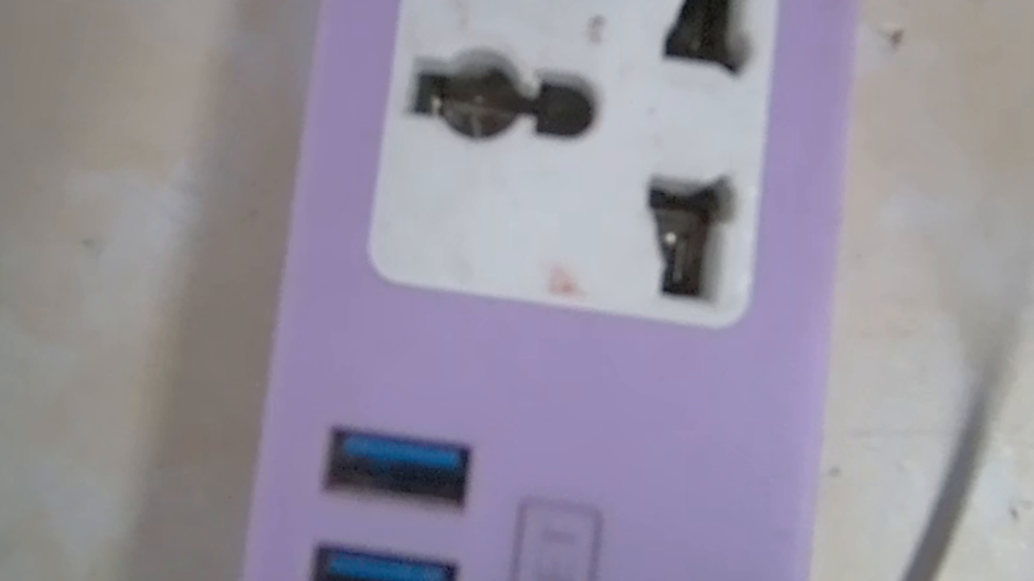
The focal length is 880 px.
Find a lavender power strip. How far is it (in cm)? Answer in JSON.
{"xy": [562, 396], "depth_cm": 7.0}
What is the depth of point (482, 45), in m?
0.073
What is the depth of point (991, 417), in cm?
9.7
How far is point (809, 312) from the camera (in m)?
0.070
